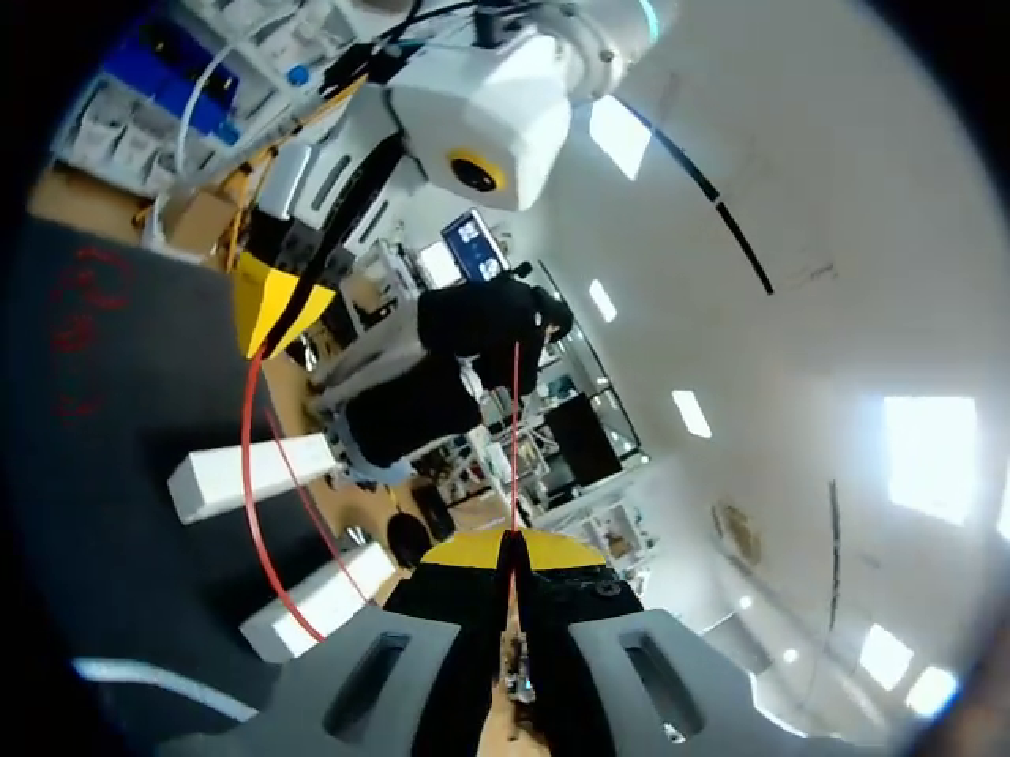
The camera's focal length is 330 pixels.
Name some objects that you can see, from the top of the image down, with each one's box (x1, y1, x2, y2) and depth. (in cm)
computer monitor: [442, 208, 508, 281], 239.3 cm
computer monitor: [418, 240, 462, 289], 248.1 cm
computer monitor: [544, 394, 623, 486], 226.2 cm
white storage shelf: [551, 502, 655, 576], 430.4 cm

